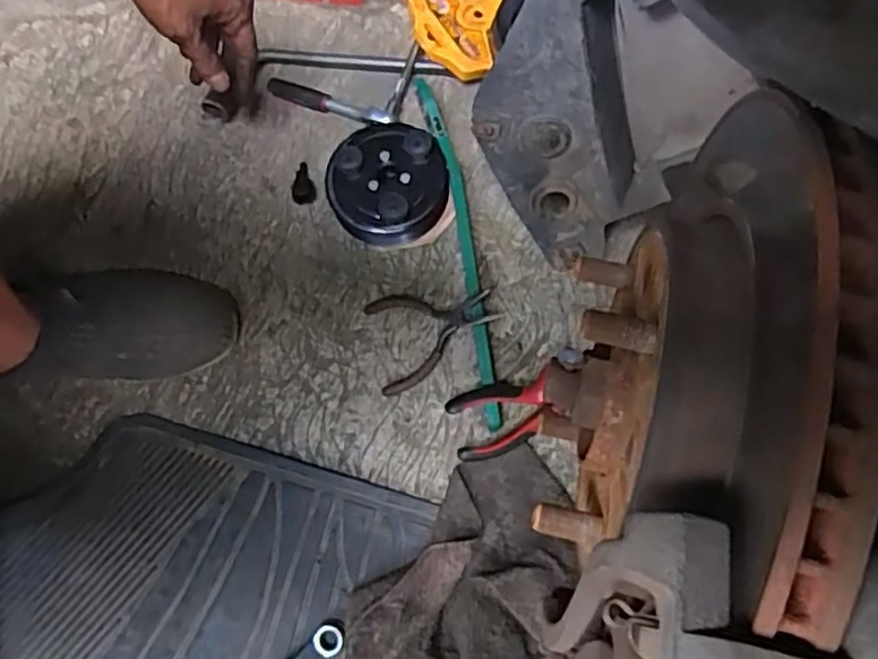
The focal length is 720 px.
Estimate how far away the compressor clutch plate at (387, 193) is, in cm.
66.8
